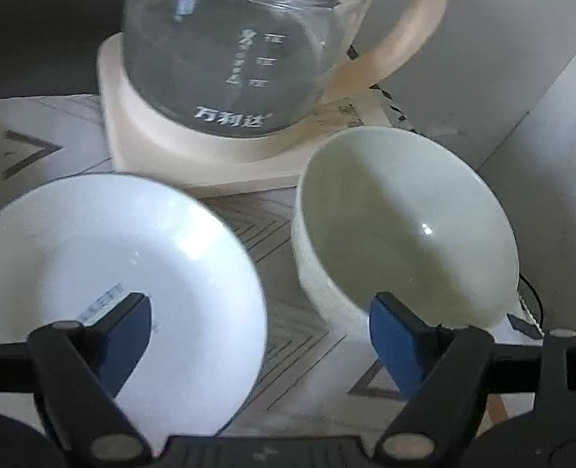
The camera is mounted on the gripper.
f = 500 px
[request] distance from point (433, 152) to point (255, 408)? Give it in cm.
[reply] 21.1cm
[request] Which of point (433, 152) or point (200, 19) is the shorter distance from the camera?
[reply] point (200, 19)
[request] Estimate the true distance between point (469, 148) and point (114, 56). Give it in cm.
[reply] 80.5cm
